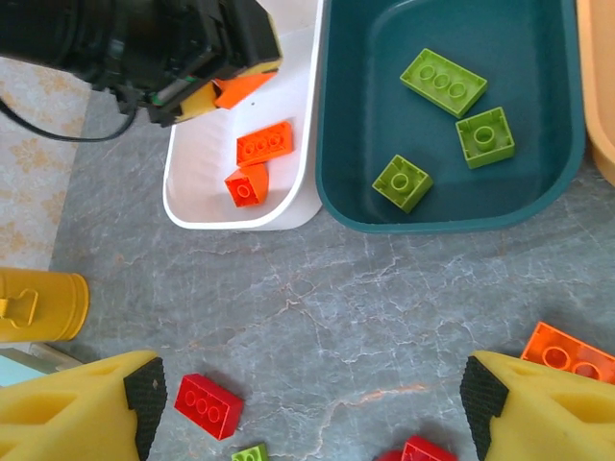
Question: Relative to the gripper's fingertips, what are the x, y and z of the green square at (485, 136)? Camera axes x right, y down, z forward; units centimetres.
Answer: (12.5, -10.0, 17.6)

